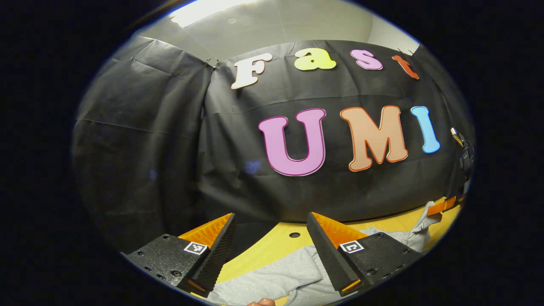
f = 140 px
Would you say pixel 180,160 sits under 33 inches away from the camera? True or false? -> true
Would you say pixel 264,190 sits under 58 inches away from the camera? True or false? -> true
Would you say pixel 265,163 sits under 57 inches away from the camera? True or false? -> true
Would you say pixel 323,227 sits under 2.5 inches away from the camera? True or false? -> false
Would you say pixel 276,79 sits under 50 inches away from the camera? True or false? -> true
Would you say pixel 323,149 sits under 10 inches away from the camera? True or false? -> false
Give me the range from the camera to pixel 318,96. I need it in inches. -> 22.6
